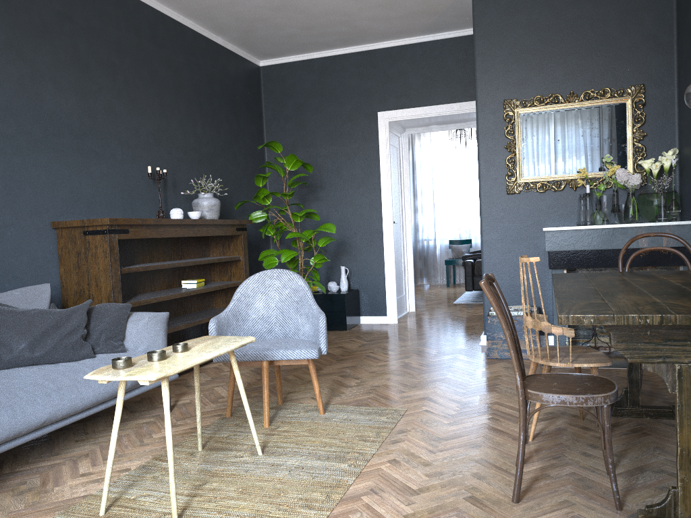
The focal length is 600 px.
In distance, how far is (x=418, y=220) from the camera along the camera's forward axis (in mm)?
10993

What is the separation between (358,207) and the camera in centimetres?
656

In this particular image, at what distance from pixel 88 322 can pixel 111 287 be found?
550 mm

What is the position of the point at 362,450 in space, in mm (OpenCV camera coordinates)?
(76, 835, 2748)

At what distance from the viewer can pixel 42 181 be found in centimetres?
381

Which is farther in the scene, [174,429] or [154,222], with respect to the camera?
[154,222]

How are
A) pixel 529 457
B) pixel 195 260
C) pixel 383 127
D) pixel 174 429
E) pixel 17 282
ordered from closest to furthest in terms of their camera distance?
pixel 529 457 → pixel 174 429 → pixel 17 282 → pixel 195 260 → pixel 383 127

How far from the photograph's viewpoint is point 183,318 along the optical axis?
4.91 metres

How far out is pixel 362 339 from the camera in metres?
5.62

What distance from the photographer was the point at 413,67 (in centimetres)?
626

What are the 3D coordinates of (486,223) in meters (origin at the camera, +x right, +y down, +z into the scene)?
(1.19, -0.38, 5.03)

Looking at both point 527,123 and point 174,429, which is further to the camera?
point 527,123

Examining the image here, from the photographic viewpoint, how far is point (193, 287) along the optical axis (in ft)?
16.3

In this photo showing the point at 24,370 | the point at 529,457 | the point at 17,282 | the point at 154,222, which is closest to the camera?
the point at 529,457

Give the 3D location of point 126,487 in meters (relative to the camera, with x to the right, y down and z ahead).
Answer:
(-0.90, 0.90, 2.46)

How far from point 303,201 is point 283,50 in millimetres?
1629

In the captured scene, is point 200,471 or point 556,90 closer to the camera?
point 200,471

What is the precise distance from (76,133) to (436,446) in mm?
3153

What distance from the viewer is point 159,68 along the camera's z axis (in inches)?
197

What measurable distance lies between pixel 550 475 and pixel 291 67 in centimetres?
548

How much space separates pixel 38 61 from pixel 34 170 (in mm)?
711

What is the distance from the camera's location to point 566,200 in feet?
15.8

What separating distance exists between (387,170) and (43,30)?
352 cm
